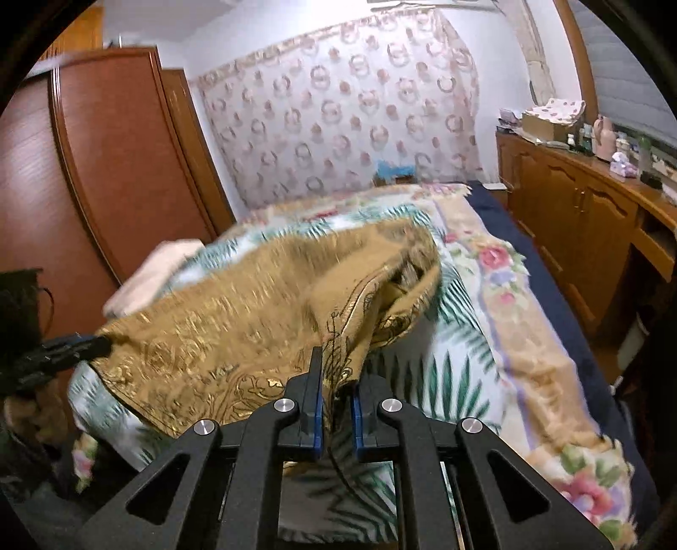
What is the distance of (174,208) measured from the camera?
3.845 feet

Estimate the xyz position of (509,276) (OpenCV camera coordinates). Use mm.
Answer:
(496, -40, 637)

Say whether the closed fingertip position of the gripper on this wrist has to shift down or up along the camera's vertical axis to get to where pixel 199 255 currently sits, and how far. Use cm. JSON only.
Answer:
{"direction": "up", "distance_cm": 12.0}

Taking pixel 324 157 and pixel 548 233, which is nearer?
pixel 548 233

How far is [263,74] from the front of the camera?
1.56 meters

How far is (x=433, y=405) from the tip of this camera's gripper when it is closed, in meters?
0.11

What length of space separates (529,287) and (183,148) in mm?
1745

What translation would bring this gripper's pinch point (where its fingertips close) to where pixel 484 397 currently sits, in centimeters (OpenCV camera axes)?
(11.9, 5.1, 4.7)

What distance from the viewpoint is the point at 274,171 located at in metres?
2.12

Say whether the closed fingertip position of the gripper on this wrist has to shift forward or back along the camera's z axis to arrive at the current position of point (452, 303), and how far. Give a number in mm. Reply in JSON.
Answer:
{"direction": "forward", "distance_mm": 131}

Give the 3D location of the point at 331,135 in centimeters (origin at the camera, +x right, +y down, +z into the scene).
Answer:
(-3.8, -124.1, 184.5)

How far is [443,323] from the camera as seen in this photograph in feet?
0.79

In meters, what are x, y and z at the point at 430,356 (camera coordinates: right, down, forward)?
(0.083, 0.058, 0.217)

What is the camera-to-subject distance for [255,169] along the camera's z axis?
212.5 centimetres

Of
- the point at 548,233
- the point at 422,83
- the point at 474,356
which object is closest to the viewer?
the point at 474,356

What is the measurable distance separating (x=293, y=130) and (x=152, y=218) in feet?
4.55

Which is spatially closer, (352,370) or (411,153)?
(352,370)

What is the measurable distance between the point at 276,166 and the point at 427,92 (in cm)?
142.2

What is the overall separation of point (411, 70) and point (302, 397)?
2.19 metres

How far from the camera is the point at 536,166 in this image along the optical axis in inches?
42.93

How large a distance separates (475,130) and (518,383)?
1.99 metres

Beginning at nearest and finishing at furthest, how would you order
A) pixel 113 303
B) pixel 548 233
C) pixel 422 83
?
pixel 113 303 → pixel 548 233 → pixel 422 83

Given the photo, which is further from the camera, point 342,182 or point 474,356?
point 342,182

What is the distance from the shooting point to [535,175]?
3.733 feet

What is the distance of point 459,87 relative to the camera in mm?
1361

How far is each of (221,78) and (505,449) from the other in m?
2.68

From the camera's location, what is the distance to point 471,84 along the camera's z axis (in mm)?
1325
